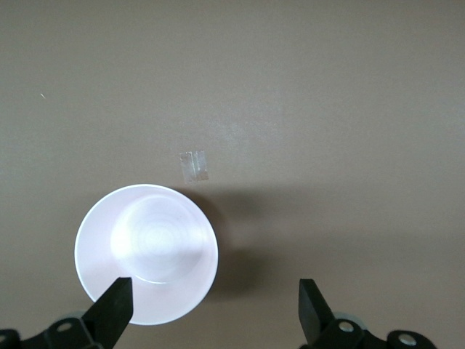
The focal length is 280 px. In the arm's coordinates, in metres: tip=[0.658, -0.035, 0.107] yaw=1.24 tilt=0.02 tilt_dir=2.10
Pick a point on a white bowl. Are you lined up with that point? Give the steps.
White bowl: at (144, 233)
Where the gripper would land: (223, 232)
Offset right in the picture ≈ -0.077 m
Offset up in the picture ≈ 0.001 m
Picture right, in the arm's axes = (cos(yaw), sin(yaw)) = (cos(1.24), sin(1.24)) = (0.325, 0.946)
Picture up, in the arm's axes = (-sin(yaw), cos(yaw)) = (-0.946, 0.325)
Move = offset right × picture right + offset up × picture up = -0.077 × (0.325, 0.946) + 0.001 × (-0.946, 0.325) = (-0.026, -0.073) m
Target = tip + move = (0.658, -0.035) + (-0.026, -0.073) = (0.632, -0.108) m
Length of the move = √((-0.026)² + (-0.073)²) = 0.077 m
Lined up (within 0.02 m)? 0.077 ≥ 0.02, so no
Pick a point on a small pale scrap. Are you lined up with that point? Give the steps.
Small pale scrap: at (192, 160)
Where the gripper would land: (223, 232)
Offset right in the picture ≈ -0.028 m
Offset up in the picture ≈ 0.072 m
Picture right, in the arm's axes = (cos(yaw), sin(yaw)) = (cos(1.24), sin(1.24)) = (0.325, 0.946)
Picture up, in the arm's axes = (-sin(yaw), cos(yaw)) = (-0.946, 0.325)
Move = offset right × picture right + offset up × picture up = -0.028 × (0.325, 0.946) + 0.072 × (-0.946, 0.325) = (-0.077, -0.003) m
Target = tip + move = (0.658, -0.035) + (-0.077, -0.003) = (0.581, -0.038) m
Length of the move = √((-0.077)² + (-0.003)²) = 0.077 m
Lined up (within 0.02 m)? 0.077 ≥ 0.02, so no
